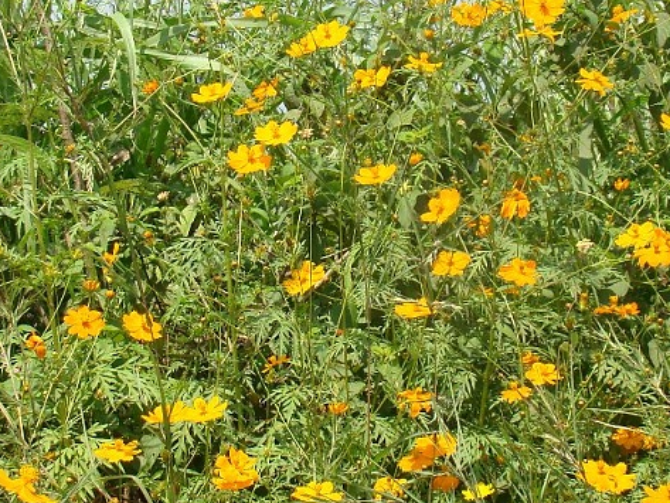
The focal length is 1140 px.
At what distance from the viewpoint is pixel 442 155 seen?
2039 millimetres

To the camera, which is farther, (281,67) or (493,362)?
(281,67)

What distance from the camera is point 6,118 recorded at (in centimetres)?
203

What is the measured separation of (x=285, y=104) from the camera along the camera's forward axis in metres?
2.20

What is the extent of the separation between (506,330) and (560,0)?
2.07ft

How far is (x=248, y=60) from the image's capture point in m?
2.16

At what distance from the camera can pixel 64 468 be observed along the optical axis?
5.13 feet

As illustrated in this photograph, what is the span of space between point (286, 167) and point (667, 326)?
72cm

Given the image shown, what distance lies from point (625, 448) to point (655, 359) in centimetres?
14

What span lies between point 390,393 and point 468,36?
2.77 feet

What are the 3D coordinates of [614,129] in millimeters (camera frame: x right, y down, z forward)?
(535, -234, 2205)

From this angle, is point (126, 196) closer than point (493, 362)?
No

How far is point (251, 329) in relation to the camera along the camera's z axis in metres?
1.78

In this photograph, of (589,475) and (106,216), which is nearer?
(589,475)

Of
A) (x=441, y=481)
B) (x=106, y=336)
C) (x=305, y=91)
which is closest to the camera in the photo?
(x=441, y=481)

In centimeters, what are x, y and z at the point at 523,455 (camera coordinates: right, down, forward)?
(23, 25, 141)

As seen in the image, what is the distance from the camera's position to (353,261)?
176 centimetres

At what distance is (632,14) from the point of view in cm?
208

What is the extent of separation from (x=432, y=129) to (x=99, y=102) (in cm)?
76

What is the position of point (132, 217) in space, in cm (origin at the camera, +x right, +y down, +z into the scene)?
(-34, -6, 192)

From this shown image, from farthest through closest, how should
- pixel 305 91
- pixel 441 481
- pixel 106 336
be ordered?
pixel 305 91 > pixel 106 336 > pixel 441 481

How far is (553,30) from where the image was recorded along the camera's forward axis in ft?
7.08

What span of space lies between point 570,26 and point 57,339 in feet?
3.90
